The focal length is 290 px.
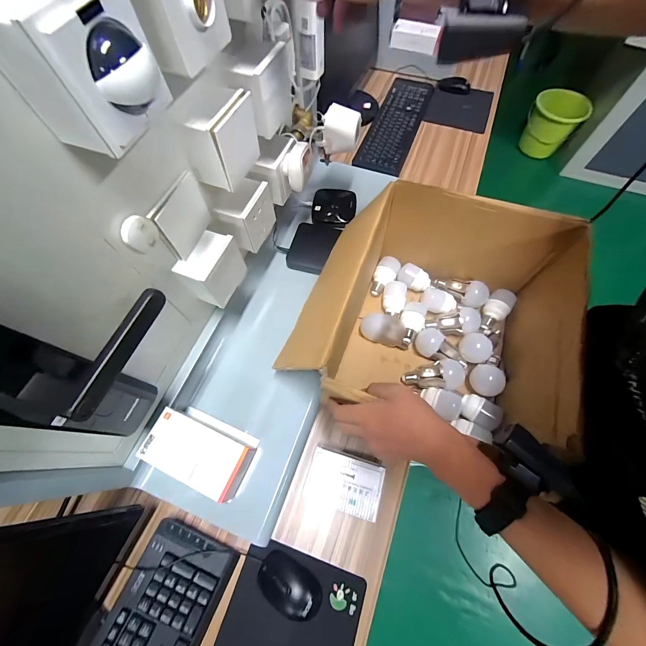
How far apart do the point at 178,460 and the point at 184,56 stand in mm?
500

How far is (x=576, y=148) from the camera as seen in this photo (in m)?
2.06

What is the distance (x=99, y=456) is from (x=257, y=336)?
0.34 metres

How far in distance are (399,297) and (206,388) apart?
438 millimetres

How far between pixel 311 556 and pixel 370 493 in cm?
15.5

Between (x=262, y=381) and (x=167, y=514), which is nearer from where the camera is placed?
(x=167, y=514)

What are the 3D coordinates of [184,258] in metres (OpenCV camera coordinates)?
(-0.205, -0.096, 0.434)

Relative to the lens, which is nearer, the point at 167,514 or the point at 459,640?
the point at 167,514

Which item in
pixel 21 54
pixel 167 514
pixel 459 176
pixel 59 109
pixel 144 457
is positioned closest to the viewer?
pixel 21 54

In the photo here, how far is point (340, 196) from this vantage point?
731mm

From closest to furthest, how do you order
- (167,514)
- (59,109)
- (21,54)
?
(21,54), (59,109), (167,514)

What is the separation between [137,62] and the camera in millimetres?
212

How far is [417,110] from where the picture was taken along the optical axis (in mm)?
998

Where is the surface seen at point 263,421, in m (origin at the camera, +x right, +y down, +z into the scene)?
(-0.126, 0.207, 0.616)

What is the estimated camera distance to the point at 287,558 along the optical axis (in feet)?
1.61

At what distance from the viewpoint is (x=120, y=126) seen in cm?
23.2

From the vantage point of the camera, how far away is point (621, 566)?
0.26m

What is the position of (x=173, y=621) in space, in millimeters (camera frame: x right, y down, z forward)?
(-228, 454, 446)

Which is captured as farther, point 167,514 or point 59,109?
point 167,514

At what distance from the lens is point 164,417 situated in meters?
0.47

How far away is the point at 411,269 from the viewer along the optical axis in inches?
26.42

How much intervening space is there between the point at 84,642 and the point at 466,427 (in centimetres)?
69.8

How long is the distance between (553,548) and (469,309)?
0.43 m
